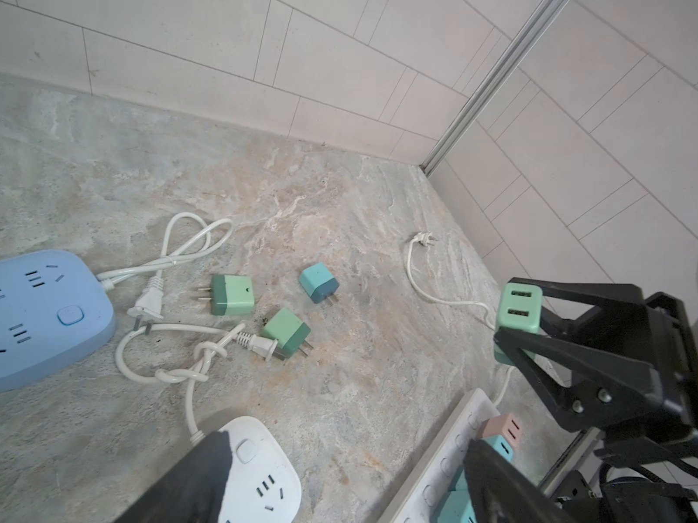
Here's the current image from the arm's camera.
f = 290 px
**Tell me whether the white square socket block @ 260,471 is above or below the gripper axis in the wrist view, and how far. A rough figure will do.**
Nudge it 17 cm down.

**Approach-axis distance from fingertips to the plug @ 519,307, please. A rough figure will do.**
About 11 cm.

**Is the white square socket block @ 260,471 leftwards compared to the claw?**
Yes.

**if the hand moves 4 cm straight ahead, does it still fall short of the white square socket block @ 260,471**
Yes.

